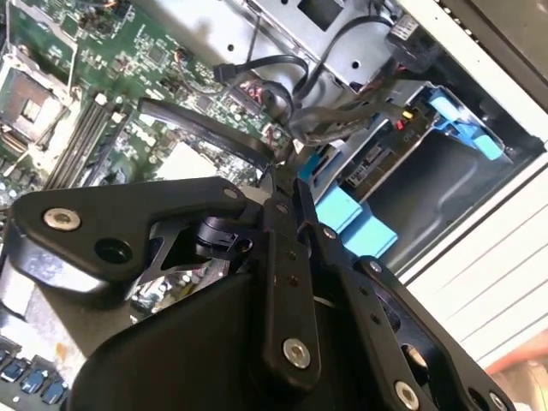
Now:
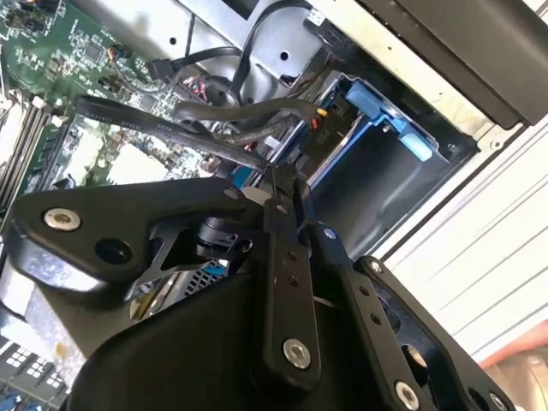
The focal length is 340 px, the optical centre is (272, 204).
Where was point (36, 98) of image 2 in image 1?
[99, 95]
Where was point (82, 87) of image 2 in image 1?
[141, 87]
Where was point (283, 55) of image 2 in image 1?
[355, 64]
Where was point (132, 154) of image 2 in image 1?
[183, 152]
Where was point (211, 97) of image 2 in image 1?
[264, 100]
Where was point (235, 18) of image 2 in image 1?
[313, 29]
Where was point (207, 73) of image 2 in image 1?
[261, 78]
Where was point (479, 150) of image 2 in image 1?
[545, 150]
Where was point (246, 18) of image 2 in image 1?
[324, 30]
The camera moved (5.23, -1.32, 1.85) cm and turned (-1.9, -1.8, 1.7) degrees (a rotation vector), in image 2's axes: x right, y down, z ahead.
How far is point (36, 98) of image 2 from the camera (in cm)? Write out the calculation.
Match in image 1: (99, 95)
Lens distortion: small
Corrected for the turn = (99, 95) rotated by (1.9, 1.8, -1.7) degrees = (107, 89)
Disparity in x = 107 - 36 = 71 px
Pixels from centre = 107 - 272 = -165 px
Depth = (focal length * move right - pixels from centre * move ahead) / disparity = (340 * 5.23 - (-165) * 1.85) / 71 = (1778.2 - (-305.25)) / 71 = 2083.45 / 71 = 29.3 cm
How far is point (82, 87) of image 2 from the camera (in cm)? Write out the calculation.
Match in image 1: (141, 87)
Lens distortion: small
Corrected for the turn = (141, 87) rotated by (1.9, 1.8, -1.7) degrees = (148, 80)
Disparity in x = 148 - 82 = 66 px
Pixels from centre = 148 - 272 = -124 px
Depth = (focal length * move right - pixels from centre * move ahead) / disparity = (340 * 5.23 - (-124) * 1.85) / 66 = (1778.2 - (-229.4)) / 66 = 2007.6 / 66 = 30.4 cm
